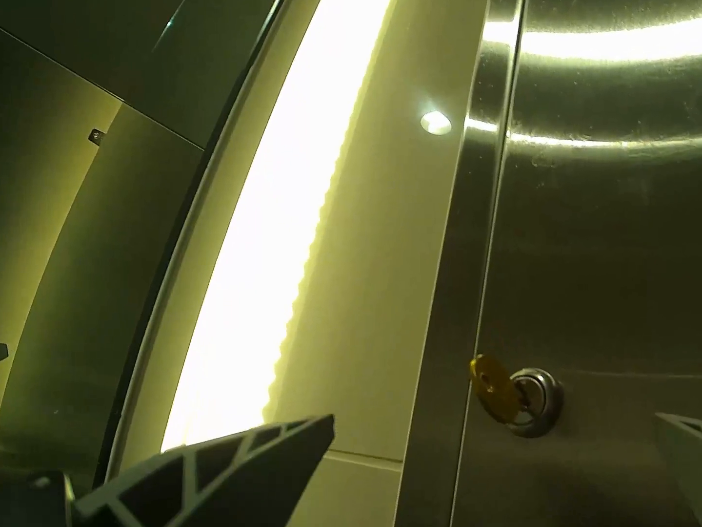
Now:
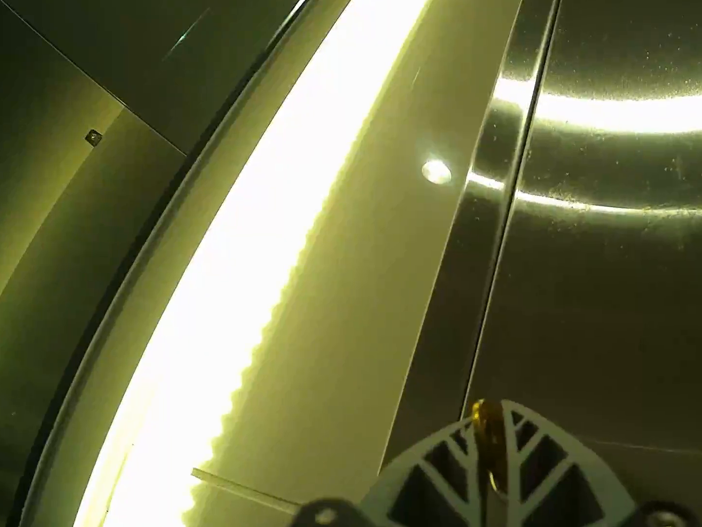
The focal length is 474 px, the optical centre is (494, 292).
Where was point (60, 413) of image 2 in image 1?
[126, 395]
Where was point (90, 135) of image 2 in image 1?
[92, 135]
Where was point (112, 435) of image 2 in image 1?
[176, 408]
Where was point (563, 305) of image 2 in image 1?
[554, 252]
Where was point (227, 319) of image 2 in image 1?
[263, 294]
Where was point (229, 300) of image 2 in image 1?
[261, 277]
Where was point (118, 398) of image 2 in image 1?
[176, 375]
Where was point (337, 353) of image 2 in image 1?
[366, 312]
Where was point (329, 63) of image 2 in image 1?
[320, 43]
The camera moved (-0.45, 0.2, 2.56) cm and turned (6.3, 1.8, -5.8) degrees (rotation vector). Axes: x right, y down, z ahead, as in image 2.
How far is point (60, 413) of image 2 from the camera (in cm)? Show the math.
In image 1: (126, 395)
Lens distortion: too large to triangulate
Depth by eye ≈ 18.3 cm
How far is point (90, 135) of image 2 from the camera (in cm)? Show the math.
In image 1: (92, 135)
Lens distortion: too large to triangulate
Depth by eye ≈ 73.8 cm
